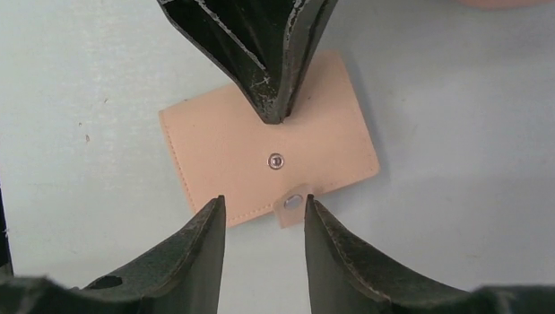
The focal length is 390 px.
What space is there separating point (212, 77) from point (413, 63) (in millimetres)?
119

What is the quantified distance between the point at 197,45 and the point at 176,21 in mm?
14

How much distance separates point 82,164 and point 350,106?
6.27 inches

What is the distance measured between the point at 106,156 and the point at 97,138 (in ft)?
0.038

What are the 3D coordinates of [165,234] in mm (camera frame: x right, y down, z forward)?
(-69, 47, 234)

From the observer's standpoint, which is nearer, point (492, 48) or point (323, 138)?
point (323, 138)

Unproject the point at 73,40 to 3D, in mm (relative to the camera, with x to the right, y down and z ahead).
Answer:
(-117, -67, 218)

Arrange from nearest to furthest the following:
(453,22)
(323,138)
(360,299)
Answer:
(360,299)
(323,138)
(453,22)

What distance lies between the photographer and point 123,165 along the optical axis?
0.228 metres

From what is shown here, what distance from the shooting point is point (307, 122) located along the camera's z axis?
0.679 ft

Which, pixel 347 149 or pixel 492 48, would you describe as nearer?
pixel 347 149

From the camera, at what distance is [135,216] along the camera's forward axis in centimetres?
23.2

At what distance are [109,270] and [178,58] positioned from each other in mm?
136

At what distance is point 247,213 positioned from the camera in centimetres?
20.8

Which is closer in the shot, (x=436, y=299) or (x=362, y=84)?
(x=436, y=299)

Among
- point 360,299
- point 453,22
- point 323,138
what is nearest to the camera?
point 360,299

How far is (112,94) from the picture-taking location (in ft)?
0.732

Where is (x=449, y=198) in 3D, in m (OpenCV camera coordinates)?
(0.107, 0.026, 0.241)

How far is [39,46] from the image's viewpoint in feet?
0.714

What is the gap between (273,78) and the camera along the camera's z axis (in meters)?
0.171

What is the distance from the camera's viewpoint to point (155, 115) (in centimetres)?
22.6

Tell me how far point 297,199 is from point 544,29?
18.0cm

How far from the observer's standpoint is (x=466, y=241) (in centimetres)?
24.5
